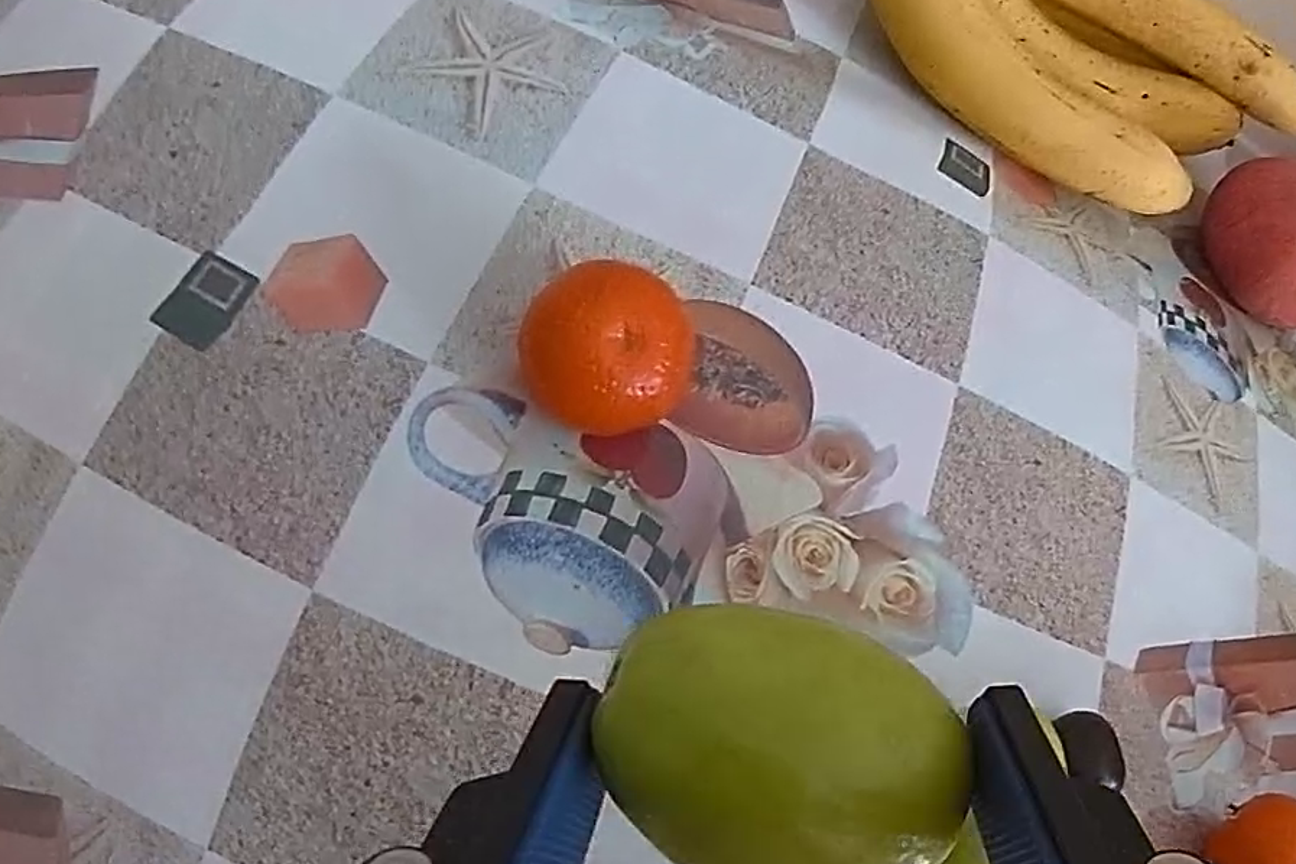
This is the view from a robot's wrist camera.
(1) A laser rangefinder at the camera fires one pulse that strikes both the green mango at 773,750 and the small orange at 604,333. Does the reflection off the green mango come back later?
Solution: no
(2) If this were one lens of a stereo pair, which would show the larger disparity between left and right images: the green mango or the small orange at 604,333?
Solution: the green mango
